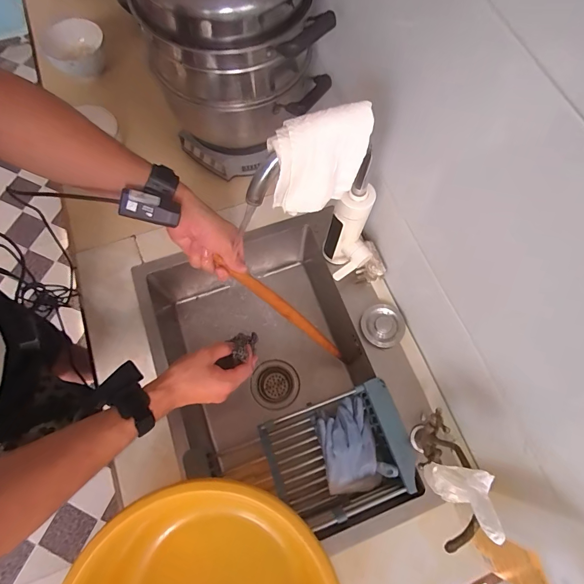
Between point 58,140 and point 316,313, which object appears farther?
point 316,313

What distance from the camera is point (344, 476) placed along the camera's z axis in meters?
0.643

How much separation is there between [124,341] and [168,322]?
0.131 m

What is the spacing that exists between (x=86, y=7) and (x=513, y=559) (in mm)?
1482

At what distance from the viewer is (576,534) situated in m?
0.419

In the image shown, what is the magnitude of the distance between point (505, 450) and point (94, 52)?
111.4cm

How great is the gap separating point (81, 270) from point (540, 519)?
0.859m

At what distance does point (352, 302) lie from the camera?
2.434 feet

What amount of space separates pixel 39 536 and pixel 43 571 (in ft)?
0.329

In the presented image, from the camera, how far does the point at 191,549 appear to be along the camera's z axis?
1.990ft

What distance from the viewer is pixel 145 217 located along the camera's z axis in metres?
0.437

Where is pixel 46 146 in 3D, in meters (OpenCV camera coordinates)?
(-0.270, -0.160, 0.397)

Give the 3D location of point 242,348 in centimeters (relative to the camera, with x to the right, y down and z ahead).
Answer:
(-7.7, 8.7, 55.6)

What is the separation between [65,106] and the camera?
401mm

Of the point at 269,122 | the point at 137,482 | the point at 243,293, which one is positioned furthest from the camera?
the point at 243,293

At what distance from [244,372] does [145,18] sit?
0.529 meters

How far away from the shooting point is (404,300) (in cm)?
70.8

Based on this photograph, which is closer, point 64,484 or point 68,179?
point 64,484

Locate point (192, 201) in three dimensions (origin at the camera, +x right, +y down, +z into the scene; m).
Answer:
(-0.135, -0.122, 0.488)

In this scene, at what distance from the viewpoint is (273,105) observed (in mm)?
633

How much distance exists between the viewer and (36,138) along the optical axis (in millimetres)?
389

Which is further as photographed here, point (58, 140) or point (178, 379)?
point (178, 379)

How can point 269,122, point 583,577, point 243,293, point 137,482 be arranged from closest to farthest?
point 583,577, point 137,482, point 269,122, point 243,293
